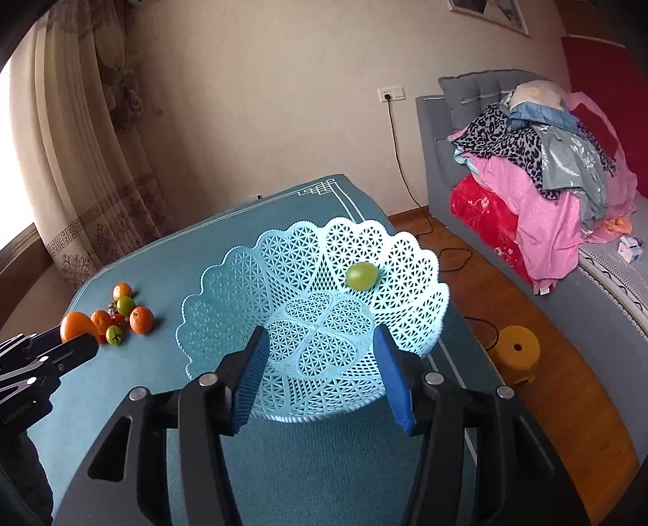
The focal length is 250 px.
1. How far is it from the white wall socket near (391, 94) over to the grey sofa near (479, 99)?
About 57.4 cm.
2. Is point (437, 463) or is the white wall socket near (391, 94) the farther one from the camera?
The white wall socket near (391, 94).
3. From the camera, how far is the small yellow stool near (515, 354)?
About 61.5 cm.
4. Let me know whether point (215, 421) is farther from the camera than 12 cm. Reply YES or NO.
NO.
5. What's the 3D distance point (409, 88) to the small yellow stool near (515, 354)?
About 156.2 cm.
